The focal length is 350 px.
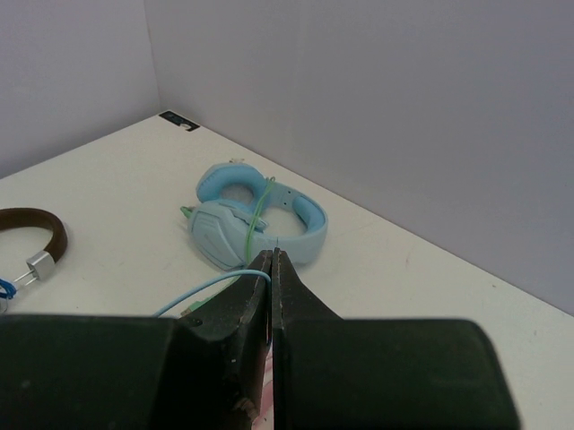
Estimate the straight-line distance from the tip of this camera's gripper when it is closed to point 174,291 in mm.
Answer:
372

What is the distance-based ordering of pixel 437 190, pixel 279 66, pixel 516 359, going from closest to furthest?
pixel 516 359 → pixel 437 190 → pixel 279 66

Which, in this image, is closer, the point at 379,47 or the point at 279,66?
the point at 379,47

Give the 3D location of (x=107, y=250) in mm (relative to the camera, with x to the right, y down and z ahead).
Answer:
(-270, 45, 522)

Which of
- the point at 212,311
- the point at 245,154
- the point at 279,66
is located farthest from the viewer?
the point at 245,154

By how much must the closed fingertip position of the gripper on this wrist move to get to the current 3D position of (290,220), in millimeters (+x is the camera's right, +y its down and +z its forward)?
(11, -15, 447)

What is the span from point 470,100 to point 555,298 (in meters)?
0.32

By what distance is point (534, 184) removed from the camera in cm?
45.3

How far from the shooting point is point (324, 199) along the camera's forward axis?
0.65m

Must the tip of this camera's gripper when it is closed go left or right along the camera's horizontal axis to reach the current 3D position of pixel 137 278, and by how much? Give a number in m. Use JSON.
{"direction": "left", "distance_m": 0.204}

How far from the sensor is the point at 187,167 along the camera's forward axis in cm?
68.8

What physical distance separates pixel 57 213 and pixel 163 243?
0.19 meters

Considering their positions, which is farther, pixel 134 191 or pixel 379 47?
pixel 134 191

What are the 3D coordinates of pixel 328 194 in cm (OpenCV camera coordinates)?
(7.8, -4.8, 66.2)

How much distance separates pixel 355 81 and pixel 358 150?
4.46 inches

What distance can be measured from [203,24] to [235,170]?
0.33 meters

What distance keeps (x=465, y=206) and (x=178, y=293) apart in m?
0.44

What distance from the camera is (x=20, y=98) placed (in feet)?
2.00

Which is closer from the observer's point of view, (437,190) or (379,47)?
(379,47)

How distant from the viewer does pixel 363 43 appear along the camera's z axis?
0.49m

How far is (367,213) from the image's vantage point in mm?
633

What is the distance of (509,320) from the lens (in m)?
0.49

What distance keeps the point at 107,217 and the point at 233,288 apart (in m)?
0.55

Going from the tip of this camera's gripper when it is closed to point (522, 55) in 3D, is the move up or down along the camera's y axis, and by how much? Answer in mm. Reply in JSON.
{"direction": "up", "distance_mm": 204}

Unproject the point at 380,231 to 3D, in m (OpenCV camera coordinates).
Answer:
(0.159, 0.020, 0.601)

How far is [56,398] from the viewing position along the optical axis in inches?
1.17

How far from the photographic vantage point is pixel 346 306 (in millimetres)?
488
